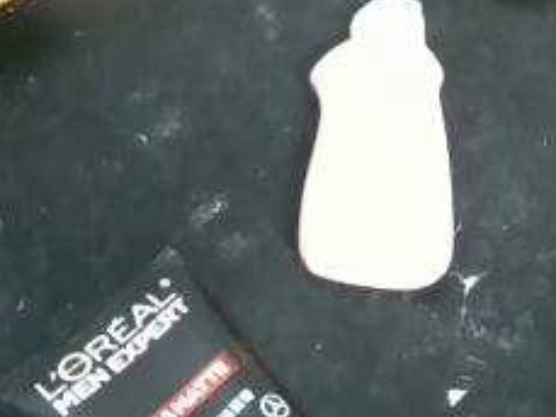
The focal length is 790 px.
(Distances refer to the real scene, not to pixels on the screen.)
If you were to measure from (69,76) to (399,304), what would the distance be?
5.82 inches

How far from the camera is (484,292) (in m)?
0.308

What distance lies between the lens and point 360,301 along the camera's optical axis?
28.9cm

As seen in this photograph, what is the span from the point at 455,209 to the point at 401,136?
4.7cm

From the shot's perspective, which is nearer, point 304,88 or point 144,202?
point 144,202

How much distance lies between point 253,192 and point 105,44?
3.11 inches

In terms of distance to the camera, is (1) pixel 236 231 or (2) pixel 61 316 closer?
(2) pixel 61 316

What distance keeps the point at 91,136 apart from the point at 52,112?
16mm

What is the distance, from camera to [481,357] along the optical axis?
0.973ft

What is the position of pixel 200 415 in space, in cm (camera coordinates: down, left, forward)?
(6.2, 2.3, 22.8)

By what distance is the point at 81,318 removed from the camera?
25.4 centimetres

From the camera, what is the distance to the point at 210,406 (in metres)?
0.230

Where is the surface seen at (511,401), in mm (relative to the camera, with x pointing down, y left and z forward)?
(72, -86, 293)

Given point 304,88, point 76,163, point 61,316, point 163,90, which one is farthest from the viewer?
point 304,88

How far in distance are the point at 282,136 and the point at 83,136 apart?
76 mm

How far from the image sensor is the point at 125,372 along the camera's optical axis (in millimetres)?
238

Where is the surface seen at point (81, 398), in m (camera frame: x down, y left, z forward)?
(0.058, 0.060, 0.232)

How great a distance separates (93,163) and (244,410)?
0.105m

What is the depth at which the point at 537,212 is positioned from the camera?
0.331 meters

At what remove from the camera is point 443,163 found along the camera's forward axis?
0.294 metres

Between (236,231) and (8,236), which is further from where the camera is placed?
(236,231)

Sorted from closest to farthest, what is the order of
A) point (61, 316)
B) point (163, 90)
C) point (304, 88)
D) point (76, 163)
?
point (61, 316)
point (76, 163)
point (163, 90)
point (304, 88)

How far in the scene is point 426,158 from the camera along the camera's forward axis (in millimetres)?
290
